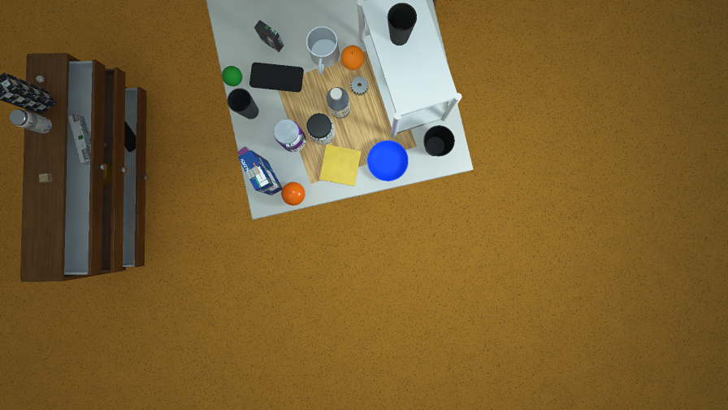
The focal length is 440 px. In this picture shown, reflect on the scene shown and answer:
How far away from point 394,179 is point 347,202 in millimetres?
918

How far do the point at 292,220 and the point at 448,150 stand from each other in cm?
113.4

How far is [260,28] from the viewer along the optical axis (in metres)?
1.212

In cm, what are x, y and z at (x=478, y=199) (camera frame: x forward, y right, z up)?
(214.0, 55.4, 2.6)

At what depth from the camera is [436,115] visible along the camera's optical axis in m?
1.264

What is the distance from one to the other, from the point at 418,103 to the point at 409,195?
1.103 m

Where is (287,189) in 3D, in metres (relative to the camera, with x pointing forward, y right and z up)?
(1.216, -0.212, 0.041)

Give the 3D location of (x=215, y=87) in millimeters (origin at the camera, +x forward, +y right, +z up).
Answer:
(2192, -737, 583)

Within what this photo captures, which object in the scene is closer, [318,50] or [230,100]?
[230,100]

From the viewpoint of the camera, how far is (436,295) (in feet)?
6.955

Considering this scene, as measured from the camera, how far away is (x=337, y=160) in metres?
1.267

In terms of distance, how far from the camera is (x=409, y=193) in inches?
84.56

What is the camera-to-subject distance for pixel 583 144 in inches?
84.43

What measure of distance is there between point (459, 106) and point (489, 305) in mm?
976

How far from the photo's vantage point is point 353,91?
1.284 m

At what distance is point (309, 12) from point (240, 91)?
33.1 cm

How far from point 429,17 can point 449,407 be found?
1.759m

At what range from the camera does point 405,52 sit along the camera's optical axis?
1.073 meters

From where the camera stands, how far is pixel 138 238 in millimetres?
2086

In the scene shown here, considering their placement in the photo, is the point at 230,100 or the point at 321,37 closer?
the point at 230,100
